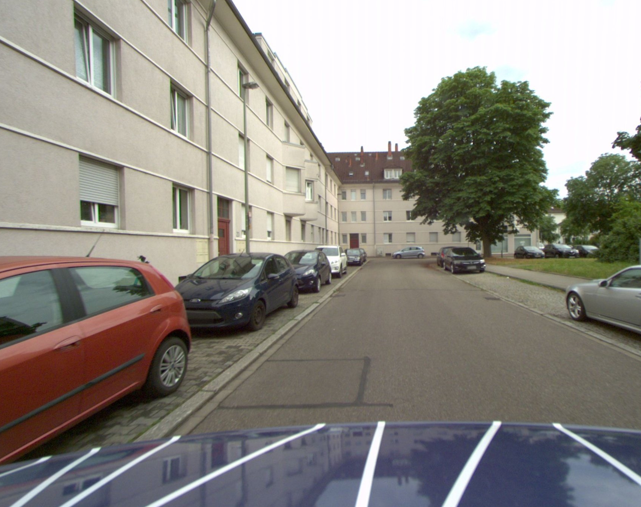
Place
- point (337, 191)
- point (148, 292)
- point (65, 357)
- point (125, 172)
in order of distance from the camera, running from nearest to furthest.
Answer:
point (65, 357) → point (148, 292) → point (125, 172) → point (337, 191)

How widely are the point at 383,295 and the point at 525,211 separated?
20192 millimetres

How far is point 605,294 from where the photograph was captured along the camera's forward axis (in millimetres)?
5343

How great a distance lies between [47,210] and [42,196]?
263mm

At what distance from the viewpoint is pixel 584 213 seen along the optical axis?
43121 mm

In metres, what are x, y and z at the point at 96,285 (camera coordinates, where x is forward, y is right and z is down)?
(3.43, -1.90, 0.28)

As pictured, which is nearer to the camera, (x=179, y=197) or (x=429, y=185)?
(x=179, y=197)

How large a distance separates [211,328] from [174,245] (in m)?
5.65

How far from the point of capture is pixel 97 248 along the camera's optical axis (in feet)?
27.5

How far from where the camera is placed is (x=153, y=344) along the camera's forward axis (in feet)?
12.3

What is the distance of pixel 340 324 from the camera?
25.2 feet

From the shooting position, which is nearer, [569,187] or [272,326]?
[272,326]

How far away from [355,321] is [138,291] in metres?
4.96

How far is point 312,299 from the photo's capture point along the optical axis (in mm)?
11488

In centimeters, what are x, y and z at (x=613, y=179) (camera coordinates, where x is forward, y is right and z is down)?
(4295, 4285, -1081)

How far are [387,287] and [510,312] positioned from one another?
5942 millimetres

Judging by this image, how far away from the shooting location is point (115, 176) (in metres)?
9.03

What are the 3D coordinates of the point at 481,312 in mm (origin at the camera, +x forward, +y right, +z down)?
(8154, 4159, 1513)

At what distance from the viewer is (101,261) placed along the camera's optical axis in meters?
8.47

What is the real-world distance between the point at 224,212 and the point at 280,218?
6526mm

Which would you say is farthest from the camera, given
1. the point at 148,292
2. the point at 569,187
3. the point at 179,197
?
the point at 569,187

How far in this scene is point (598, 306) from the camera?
5.46 metres

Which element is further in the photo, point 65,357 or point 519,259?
point 519,259
